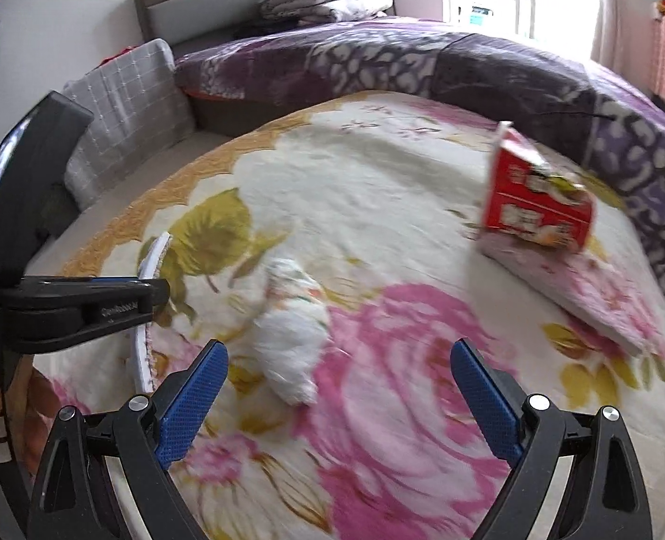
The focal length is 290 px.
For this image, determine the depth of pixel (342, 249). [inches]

approx. 8.0 in

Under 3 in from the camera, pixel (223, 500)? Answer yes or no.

no

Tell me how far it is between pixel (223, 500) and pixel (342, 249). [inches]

approx. 6.9 in

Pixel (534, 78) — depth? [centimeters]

approx. 26.7 cm

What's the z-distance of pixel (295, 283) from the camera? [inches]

approx. 6.2 in

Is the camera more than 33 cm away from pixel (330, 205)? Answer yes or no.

no

